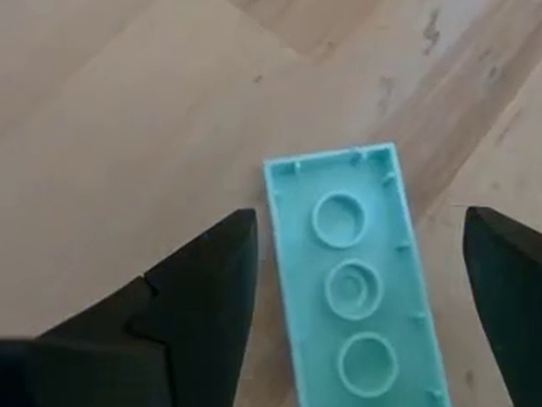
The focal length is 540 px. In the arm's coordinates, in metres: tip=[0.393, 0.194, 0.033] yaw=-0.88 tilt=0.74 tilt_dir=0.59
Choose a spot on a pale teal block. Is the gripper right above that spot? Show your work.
Pale teal block: pixel (352, 303)
Spot straight below the gripper: (348, 241)
Gap right in the picture: about 0.001 m
Gap up in the picture: about -0.013 m
Picture right, in the arm's axes = (cos(yaw), sin(yaw)) = (cos(-0.88), sin(-0.88)) = (0.637, -0.771)
Picture up, in the arm's axes = (-sin(yaw), cos(yaw)) = (0.771, 0.637)
Move = gap right * picture right + gap up * picture up = 0.001 * (0.637, -0.771) + (-0.013) * (0.771, 0.637) = (-0.009, -0.009) m
Target = tip + move = (0.393, 0.194) + (-0.009, -0.009) = (0.384, 0.185) m
Length of the move = sqrt((-0.009)^2 + (-0.009)^2) = 0.013 m
Lined up (within 0.02 m)? 0.013 < 0.02, so yes
